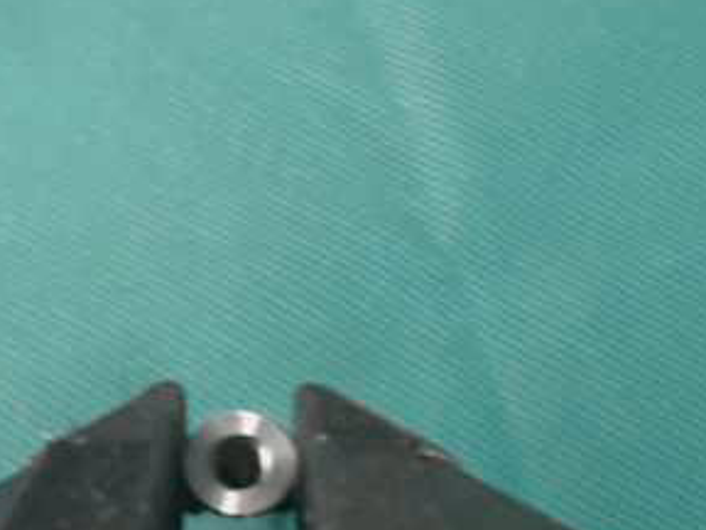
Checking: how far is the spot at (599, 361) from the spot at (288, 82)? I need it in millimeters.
63

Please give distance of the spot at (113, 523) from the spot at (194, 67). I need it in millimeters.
141

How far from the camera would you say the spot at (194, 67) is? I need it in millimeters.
242

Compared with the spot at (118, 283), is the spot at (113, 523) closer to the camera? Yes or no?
yes

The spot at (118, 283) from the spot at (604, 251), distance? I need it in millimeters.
69

